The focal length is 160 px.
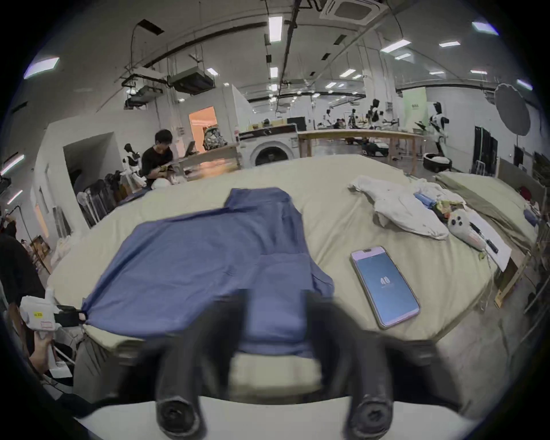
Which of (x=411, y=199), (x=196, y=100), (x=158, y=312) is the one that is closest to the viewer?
(x=158, y=312)

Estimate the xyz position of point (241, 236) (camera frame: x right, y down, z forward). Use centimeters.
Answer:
(-8.4, 4.0, 40.0)

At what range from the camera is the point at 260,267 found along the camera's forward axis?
28.5 centimetres

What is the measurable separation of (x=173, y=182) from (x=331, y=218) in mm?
1982

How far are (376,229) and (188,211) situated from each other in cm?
63.3

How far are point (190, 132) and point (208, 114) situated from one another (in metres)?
1.04

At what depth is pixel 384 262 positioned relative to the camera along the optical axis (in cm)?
23.8

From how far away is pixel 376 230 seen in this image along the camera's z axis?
320mm

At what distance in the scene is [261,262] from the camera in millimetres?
300

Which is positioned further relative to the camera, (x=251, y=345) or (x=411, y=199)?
(x=411, y=199)

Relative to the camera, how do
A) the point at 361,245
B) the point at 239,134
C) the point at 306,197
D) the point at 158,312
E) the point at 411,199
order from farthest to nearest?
the point at 239,134
the point at 306,197
the point at 411,199
the point at 361,245
the point at 158,312

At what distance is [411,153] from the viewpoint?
122.70 inches

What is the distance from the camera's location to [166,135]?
1.46 meters

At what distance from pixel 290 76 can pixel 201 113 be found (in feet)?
15.34

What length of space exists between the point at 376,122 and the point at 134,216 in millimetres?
4829

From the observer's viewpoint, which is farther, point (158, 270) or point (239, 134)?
point (239, 134)

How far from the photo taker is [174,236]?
1.460 feet

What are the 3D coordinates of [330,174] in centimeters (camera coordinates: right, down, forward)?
(24.9, -20.8, 69.0)

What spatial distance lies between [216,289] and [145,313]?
0.15 m

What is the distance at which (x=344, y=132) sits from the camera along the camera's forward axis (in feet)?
4.73

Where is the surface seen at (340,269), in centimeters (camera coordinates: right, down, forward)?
(11.4, 8.5, 26.0)

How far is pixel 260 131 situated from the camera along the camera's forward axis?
1.44 meters
